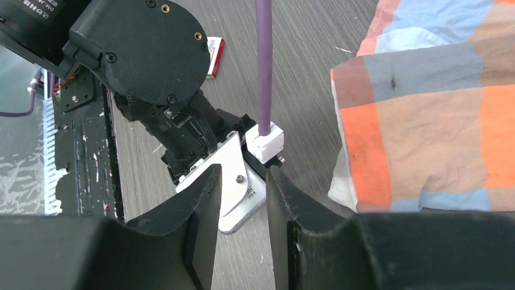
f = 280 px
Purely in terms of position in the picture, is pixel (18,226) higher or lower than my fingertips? lower
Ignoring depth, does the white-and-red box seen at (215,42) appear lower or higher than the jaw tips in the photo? higher
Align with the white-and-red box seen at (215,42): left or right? left
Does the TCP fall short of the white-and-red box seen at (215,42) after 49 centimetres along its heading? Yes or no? no
